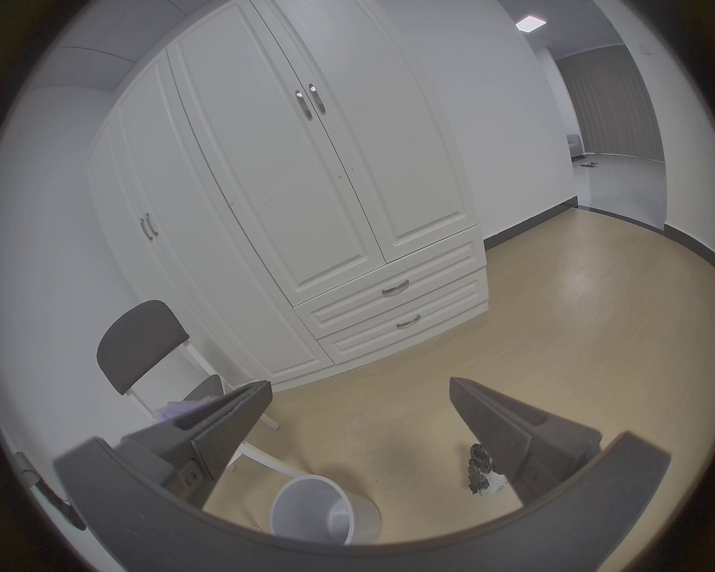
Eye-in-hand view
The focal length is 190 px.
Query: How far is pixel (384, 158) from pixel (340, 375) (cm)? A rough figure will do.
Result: That's roughly 96 cm.
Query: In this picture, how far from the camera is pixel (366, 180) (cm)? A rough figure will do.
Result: It's roughly 57 cm from the lens.
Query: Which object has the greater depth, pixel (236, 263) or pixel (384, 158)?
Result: Pixel (236, 263) is further.
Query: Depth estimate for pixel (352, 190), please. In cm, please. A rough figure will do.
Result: Around 58 cm.
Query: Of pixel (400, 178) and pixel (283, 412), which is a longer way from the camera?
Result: Pixel (283, 412) is farther.
